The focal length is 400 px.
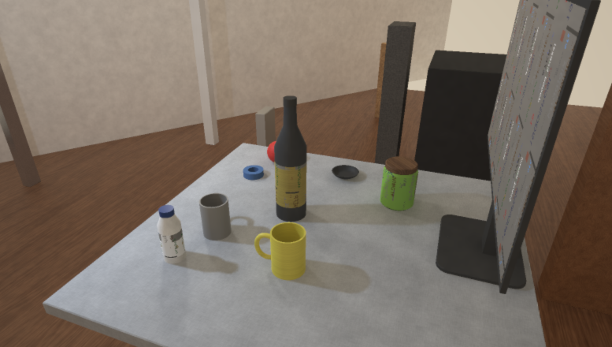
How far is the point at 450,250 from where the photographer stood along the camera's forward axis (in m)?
0.877

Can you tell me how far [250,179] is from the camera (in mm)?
1172

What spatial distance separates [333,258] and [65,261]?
195.0 centimetres

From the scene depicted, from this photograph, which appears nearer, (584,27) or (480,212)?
(584,27)

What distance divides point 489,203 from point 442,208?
0.445 ft

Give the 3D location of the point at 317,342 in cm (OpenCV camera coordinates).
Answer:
(1.8, 28.3, 67.0)

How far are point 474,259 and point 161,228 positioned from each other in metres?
0.652

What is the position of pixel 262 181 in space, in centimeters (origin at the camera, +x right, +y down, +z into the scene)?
(-12.7, 2.5, 116.4)

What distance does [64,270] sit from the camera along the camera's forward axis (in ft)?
6.961

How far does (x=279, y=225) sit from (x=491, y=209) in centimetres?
44.9

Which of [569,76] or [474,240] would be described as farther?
[474,240]

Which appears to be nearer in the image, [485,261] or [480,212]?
[485,261]

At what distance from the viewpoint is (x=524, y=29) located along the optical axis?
775 millimetres

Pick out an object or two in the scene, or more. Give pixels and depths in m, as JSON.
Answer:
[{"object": "bowl", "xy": [345, 171], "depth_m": 1.217}, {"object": "mug", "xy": [285, 252], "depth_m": 0.770}, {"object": "bottle", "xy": [291, 166], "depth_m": 0.914}, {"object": "jar", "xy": [398, 183], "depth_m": 0.991}]

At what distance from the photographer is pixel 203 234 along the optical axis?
0.929 metres

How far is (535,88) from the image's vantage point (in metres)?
0.583

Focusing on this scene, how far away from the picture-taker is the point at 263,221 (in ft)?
3.232

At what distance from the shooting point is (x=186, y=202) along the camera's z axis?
1.060 metres
